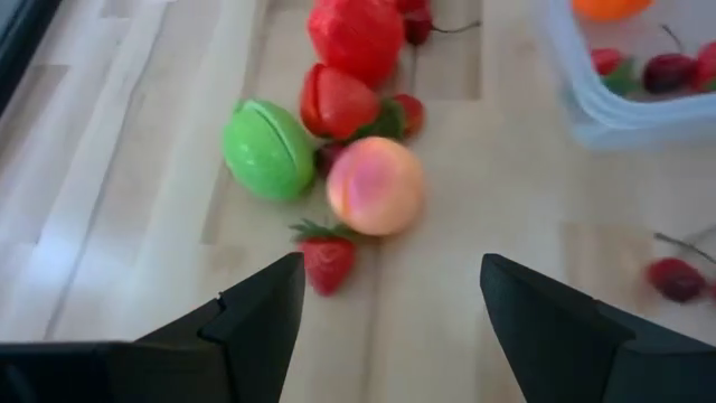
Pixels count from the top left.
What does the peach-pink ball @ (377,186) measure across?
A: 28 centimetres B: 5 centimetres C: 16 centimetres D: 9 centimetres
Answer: B: 5 centimetres
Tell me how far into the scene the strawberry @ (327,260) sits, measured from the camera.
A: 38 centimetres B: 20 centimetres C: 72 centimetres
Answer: B: 20 centimetres
